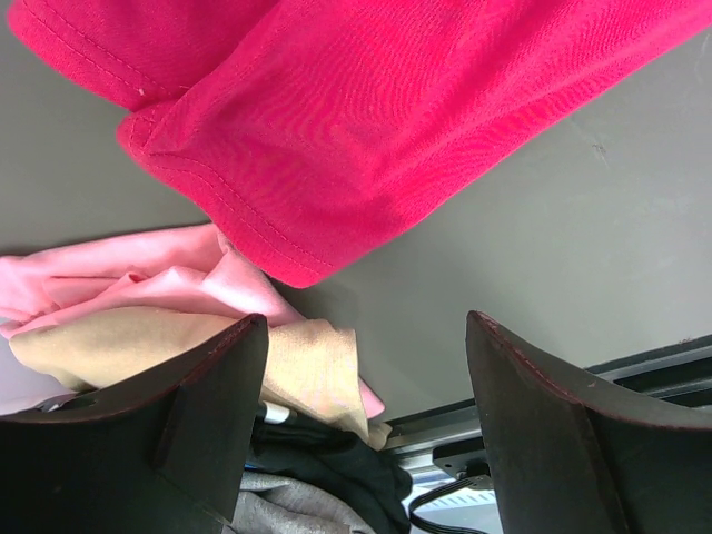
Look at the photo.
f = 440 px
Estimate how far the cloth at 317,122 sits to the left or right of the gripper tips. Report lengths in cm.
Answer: left by 1.6
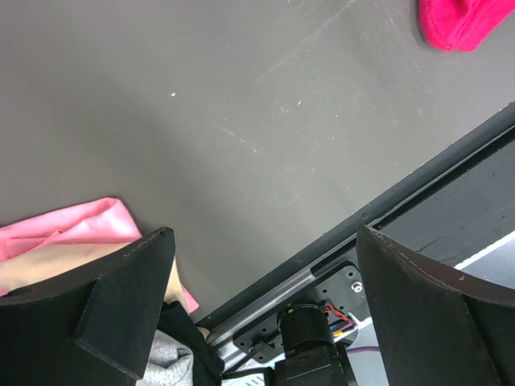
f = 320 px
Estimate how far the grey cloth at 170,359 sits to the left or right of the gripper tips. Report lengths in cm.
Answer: left by 8.6
